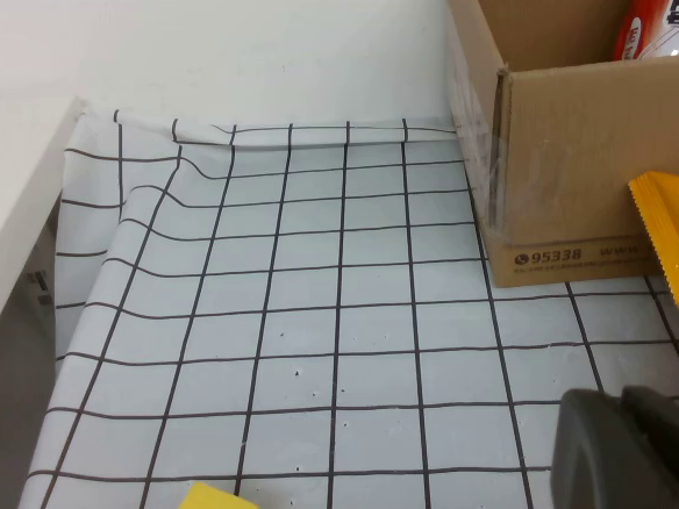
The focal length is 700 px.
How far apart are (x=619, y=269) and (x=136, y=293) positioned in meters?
0.299

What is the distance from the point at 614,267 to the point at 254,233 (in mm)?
237

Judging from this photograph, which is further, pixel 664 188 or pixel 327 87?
pixel 327 87

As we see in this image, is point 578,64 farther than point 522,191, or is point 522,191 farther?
point 578,64

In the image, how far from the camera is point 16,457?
396 mm

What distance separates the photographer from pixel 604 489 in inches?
3.20

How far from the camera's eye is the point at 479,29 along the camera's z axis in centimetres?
39.1

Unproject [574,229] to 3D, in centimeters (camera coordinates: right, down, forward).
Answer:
(13.2, -1.4, 39.7)

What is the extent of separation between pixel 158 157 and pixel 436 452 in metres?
0.344

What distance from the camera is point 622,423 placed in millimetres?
96

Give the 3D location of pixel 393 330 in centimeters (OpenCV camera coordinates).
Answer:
(3.2, 4.5, 41.0)

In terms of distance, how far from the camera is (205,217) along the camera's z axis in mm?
514

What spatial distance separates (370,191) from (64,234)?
22.7 cm

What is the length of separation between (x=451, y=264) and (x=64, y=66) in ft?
1.147

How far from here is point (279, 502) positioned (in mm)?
332

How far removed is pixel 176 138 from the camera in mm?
582

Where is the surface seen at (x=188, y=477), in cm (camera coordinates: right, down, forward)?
(-7.4, 11.0, 34.7)

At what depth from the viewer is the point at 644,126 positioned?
13.90 inches

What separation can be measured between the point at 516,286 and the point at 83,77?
38.2cm

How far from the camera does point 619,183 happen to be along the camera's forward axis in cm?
37.6
